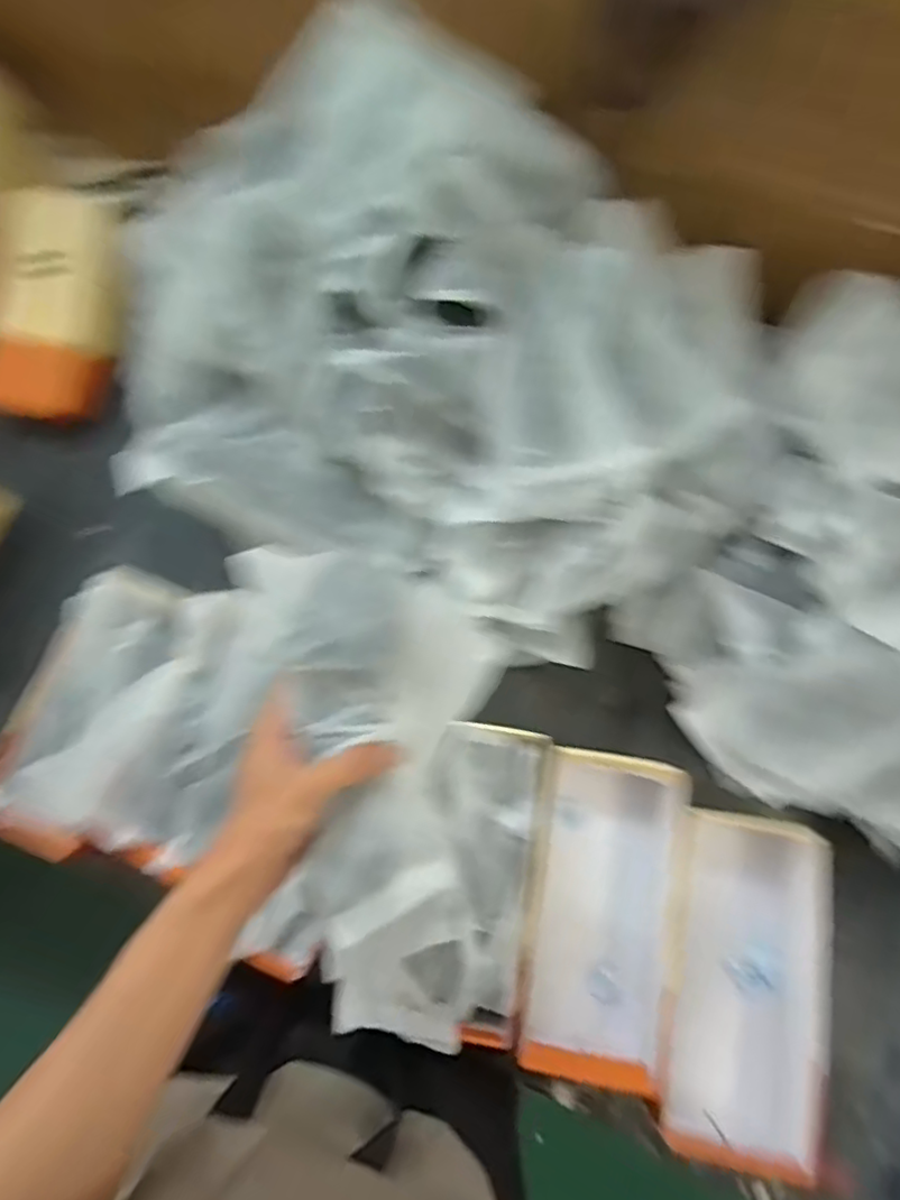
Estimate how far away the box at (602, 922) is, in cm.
66.2
